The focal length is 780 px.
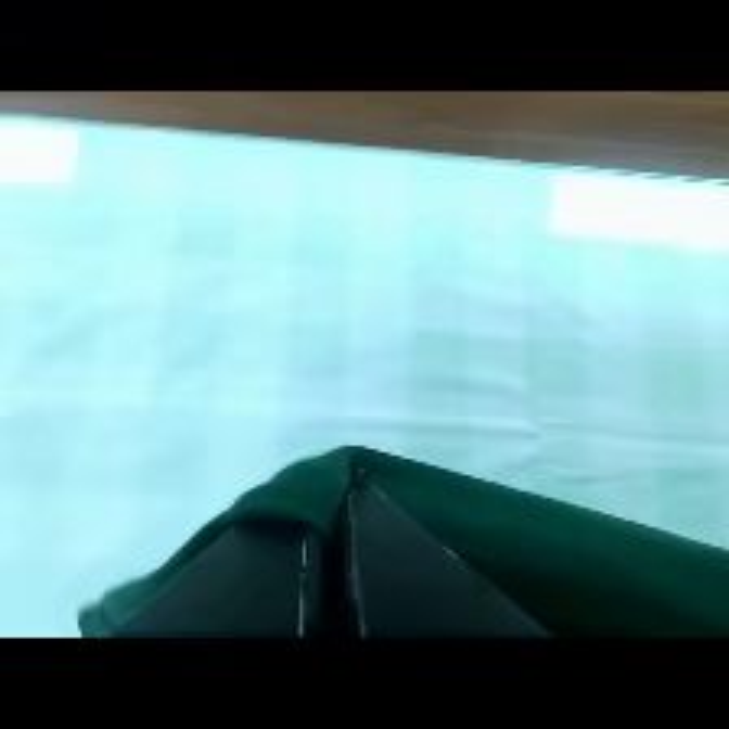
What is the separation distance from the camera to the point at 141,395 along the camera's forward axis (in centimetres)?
46.7

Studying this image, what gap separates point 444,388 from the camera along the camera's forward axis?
484mm

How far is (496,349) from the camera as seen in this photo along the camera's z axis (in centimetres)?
49.6

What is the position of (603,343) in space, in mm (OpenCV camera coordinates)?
(170, -22, 504)

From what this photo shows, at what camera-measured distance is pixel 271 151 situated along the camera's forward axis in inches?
21.17

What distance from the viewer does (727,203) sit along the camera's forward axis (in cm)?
55.2

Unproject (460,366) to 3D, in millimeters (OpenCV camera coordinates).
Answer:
(76, -7, 490)

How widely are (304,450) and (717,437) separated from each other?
258 mm

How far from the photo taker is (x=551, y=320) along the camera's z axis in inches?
19.96

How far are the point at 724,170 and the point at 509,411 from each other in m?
0.26

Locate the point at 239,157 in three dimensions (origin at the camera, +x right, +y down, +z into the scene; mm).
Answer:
(-69, -150, 534)

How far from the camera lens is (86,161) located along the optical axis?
524 millimetres

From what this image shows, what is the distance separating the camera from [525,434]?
477 millimetres

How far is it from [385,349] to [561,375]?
11.2 centimetres

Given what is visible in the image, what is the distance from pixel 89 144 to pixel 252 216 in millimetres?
123

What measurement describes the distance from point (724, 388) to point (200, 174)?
0.37 metres

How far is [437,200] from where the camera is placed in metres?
0.53

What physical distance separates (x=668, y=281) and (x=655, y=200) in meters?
0.06
